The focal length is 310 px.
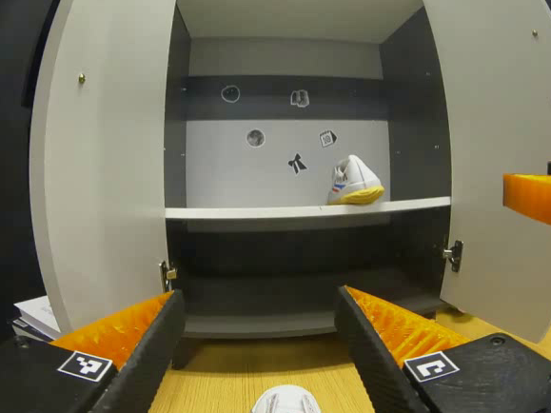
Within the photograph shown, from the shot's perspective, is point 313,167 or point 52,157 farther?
point 313,167

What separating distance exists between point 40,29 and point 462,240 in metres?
1.19

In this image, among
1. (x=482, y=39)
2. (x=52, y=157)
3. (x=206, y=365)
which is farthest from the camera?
(x=206, y=365)

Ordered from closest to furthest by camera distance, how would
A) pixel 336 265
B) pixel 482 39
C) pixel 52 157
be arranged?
pixel 52 157 → pixel 482 39 → pixel 336 265

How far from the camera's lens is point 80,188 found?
181 mm

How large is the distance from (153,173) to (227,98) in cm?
30.8

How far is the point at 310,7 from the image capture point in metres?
0.44

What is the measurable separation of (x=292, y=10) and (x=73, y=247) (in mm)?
557

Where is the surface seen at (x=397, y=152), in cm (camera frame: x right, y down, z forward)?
(25.5, -12.0, 58.9)

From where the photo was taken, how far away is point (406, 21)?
0.46 meters

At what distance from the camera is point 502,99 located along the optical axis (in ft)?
0.91

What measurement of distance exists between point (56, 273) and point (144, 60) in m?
0.27

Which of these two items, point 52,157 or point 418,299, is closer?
point 52,157

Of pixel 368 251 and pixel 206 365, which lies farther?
pixel 368 251

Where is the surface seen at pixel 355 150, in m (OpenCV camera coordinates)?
(0.173, -0.133, 0.628)

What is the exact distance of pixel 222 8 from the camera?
0.44 metres

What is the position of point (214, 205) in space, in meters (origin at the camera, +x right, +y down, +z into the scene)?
(-0.126, -0.002, 0.622)

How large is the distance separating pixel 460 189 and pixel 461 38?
0.847ft

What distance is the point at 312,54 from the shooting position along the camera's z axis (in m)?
0.57

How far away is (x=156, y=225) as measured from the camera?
1.157 ft

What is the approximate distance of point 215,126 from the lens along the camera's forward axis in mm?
582

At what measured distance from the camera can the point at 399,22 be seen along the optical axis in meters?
0.47

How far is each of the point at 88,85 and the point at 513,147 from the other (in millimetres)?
436
